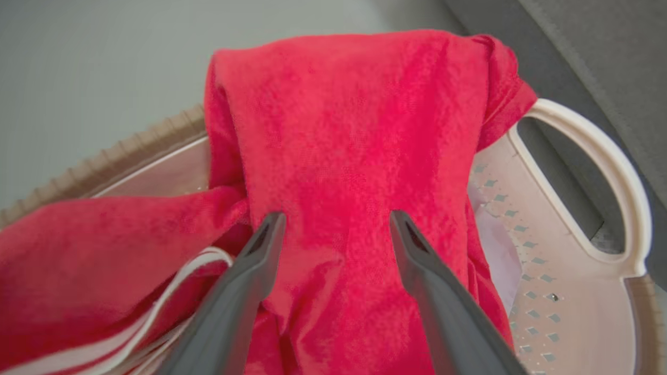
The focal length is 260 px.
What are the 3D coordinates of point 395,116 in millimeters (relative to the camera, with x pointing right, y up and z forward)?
(31, 35, 131)

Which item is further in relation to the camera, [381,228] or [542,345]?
[542,345]

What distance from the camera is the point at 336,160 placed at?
12.2cm

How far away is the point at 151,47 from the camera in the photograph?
28.2cm

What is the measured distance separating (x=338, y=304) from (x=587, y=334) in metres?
0.15

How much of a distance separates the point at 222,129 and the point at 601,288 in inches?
8.77

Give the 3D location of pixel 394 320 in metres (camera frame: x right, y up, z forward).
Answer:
(0.029, -0.064, 0.121)

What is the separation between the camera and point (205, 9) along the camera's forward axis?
0.30 metres

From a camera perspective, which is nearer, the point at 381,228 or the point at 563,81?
the point at 381,228

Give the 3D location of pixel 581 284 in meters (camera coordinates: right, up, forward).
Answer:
(0.150, -0.059, 0.148)

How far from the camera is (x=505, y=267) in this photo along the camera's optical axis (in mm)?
194

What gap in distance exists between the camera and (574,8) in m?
0.20

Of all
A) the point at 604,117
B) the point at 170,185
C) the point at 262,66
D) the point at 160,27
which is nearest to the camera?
the point at 262,66

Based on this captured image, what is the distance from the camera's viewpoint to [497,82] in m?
0.13

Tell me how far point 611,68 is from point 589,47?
0.02 meters

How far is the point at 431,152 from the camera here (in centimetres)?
12.8

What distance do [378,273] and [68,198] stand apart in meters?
0.14

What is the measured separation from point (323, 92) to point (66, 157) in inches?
10.93

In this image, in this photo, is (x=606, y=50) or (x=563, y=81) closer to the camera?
(x=606, y=50)

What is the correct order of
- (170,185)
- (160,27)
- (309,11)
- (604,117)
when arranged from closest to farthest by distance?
(170,185) < (604,117) < (160,27) < (309,11)

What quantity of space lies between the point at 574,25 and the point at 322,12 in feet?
0.86

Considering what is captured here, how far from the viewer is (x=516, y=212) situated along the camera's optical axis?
0.17 meters

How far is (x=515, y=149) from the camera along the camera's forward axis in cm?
16.2
